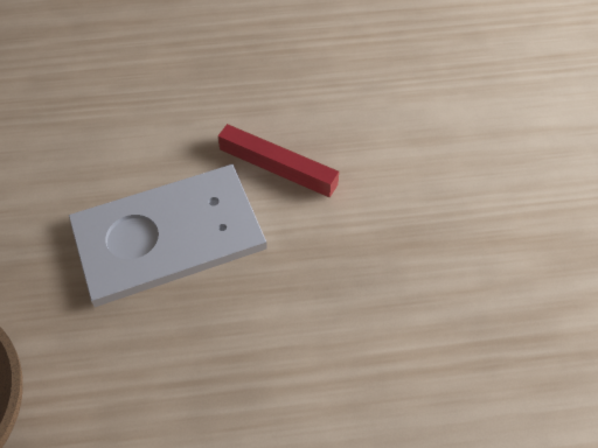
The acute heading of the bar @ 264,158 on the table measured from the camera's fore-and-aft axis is 62 degrees.
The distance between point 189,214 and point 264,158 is 6.1 cm.
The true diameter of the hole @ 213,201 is 0.7 cm.
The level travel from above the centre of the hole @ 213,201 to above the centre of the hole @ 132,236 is 5.4 cm.
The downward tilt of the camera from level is 57 degrees.
